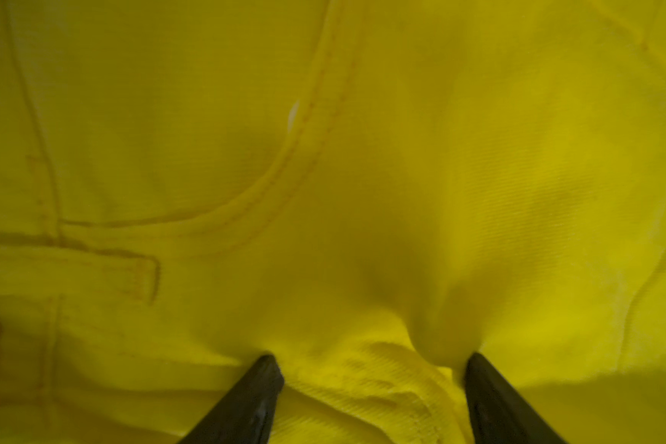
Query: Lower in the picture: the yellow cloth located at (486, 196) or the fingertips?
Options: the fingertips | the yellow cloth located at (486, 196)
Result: the fingertips
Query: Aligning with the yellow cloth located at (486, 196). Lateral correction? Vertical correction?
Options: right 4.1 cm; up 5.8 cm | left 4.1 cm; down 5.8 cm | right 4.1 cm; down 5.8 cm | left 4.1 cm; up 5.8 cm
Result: right 4.1 cm; up 5.8 cm
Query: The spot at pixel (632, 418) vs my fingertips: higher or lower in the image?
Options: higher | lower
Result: lower
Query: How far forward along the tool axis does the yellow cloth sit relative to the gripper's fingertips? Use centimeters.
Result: 1.7 cm
